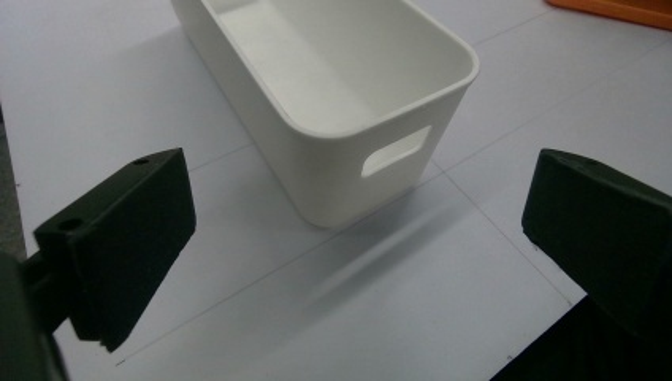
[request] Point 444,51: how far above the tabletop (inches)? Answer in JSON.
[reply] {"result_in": 3.4}
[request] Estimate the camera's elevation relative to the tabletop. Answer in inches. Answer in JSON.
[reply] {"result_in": 7.6}
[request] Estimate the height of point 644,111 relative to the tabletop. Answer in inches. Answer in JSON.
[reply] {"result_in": 0.0}
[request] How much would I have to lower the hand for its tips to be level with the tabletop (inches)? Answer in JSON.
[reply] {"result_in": 4.1}
